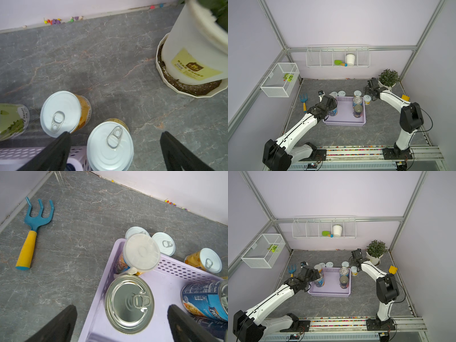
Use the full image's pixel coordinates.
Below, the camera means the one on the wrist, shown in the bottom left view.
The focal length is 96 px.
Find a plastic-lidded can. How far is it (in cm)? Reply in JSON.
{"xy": [141, 253], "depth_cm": 16.0}
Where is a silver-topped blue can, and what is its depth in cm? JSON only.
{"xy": [129, 304], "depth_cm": 14.9}
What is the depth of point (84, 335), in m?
0.155
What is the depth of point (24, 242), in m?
0.272
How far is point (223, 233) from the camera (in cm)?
43.9
